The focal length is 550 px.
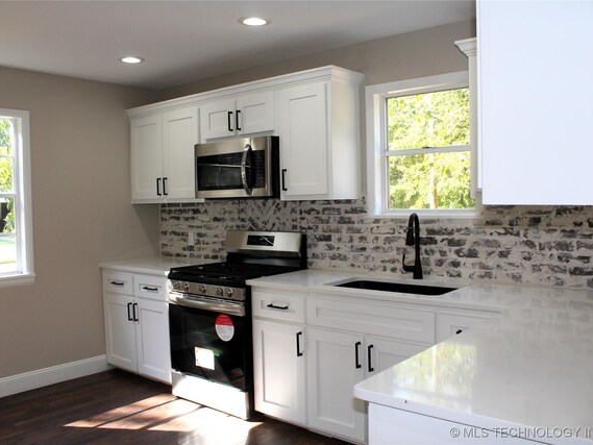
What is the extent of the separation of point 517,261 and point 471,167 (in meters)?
0.65

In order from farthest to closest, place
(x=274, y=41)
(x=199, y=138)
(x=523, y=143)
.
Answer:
(x=199, y=138) > (x=274, y=41) > (x=523, y=143)

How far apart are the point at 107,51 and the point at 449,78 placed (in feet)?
7.27

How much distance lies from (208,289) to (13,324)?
168 cm

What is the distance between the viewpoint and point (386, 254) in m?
3.47

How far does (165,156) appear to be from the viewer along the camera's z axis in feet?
14.5

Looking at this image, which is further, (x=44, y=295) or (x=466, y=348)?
(x=44, y=295)

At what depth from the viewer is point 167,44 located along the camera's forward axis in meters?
3.50

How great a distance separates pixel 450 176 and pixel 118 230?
114 inches

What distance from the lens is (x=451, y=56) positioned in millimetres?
3156

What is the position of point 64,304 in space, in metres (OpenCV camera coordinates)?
(-1.85, 0.66, 4.40)

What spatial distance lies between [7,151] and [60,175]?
406 mm

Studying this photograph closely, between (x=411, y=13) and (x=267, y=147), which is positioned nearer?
(x=411, y=13)

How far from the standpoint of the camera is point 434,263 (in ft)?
10.8

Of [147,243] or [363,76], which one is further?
[147,243]

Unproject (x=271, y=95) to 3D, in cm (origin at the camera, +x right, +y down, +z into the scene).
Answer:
(-16, -84, 361)

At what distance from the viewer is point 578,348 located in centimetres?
166

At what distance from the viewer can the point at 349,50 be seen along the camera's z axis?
11.8 feet

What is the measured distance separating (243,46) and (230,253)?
156 cm

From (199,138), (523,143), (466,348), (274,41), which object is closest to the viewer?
(523,143)

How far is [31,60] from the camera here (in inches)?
153

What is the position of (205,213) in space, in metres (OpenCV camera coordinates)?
(-0.76, -0.08, 4.62)

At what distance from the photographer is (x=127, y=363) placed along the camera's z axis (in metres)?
4.38
